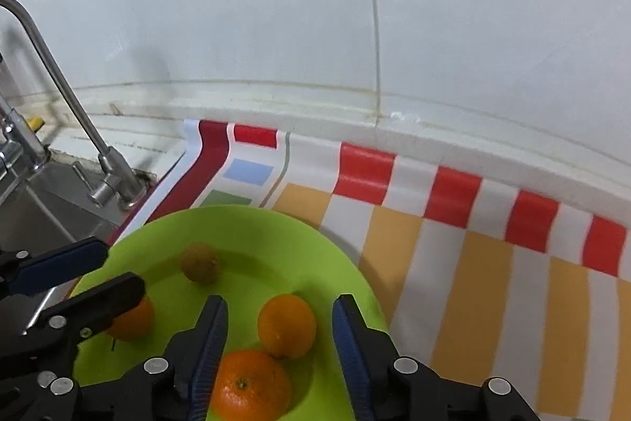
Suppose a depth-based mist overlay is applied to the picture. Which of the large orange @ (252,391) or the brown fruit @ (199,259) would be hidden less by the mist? the large orange
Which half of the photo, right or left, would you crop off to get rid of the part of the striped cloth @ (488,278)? right
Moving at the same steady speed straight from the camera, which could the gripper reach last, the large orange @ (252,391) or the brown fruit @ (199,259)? the brown fruit
